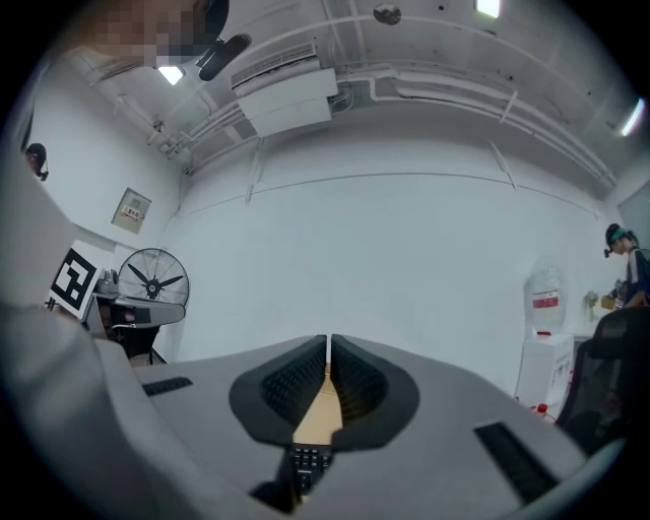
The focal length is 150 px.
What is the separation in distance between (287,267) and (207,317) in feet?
3.06

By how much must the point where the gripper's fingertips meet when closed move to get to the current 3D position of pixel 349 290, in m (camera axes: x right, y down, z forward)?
(0.137, 0.134, 0.808)

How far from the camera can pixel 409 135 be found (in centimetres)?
117.1

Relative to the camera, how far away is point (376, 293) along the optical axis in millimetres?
874

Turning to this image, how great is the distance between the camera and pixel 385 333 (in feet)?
2.61

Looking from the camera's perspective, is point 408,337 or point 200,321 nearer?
point 408,337

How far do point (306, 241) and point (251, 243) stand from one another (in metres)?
0.51

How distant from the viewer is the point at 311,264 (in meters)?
1.03

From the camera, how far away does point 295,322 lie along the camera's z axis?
0.94 metres

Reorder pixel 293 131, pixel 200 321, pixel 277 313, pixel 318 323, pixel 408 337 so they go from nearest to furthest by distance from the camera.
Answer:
pixel 408 337 → pixel 318 323 → pixel 277 313 → pixel 200 321 → pixel 293 131

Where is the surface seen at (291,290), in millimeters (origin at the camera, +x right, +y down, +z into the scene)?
(-245, 207, 1005)

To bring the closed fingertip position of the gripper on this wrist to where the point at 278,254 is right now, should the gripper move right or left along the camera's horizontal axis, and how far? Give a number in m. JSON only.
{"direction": "left", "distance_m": 0.364}

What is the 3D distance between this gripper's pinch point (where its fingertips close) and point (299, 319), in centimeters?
91.2

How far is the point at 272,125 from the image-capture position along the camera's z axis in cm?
127.5

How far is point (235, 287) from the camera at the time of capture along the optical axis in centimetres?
113.3

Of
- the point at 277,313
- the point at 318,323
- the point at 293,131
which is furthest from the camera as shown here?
the point at 293,131

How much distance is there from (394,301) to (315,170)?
1.26m

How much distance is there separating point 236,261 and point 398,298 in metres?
1.28

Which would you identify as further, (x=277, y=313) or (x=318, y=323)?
(x=277, y=313)

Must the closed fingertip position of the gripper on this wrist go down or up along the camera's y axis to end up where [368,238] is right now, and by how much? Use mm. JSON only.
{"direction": "up", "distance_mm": 198}

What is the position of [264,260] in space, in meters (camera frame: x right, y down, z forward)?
(-0.492, 0.002, 1.131)

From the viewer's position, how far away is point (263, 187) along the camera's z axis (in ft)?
4.57

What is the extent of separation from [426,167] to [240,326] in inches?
77.09

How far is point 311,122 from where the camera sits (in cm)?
126.6

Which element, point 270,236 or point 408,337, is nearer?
point 408,337

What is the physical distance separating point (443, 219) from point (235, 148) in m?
2.60

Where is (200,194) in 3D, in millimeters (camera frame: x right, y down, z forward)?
(-1868, -962, 1758)
